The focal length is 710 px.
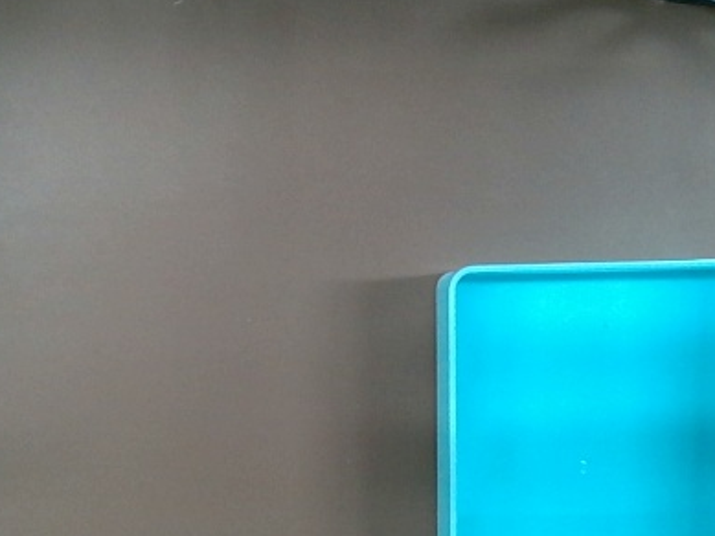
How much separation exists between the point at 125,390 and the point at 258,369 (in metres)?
0.102

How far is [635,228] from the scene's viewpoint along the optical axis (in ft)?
1.796

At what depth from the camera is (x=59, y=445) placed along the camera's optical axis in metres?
0.523

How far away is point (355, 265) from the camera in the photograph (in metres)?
0.535

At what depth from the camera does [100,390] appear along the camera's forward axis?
20.63 inches

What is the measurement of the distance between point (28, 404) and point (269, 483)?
194 mm

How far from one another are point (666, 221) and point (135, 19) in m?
0.420

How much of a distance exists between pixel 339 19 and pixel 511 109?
14.3 centimetres

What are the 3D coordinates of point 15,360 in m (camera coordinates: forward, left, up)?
(0.519, 0.261, -0.071)

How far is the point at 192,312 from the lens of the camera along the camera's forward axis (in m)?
0.527

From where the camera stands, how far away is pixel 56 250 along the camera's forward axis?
0.519m

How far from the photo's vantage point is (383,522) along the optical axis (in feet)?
1.776

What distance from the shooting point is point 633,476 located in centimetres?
55.2

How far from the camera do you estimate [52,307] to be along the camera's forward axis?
0.520 metres

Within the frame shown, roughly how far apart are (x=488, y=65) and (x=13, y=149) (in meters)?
0.356

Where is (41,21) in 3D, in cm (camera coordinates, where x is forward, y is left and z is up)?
(51.5, 23.3, 18.2)

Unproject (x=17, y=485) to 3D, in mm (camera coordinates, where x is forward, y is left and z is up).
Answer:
(522, 263, -169)

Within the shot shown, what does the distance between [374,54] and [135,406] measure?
318 millimetres
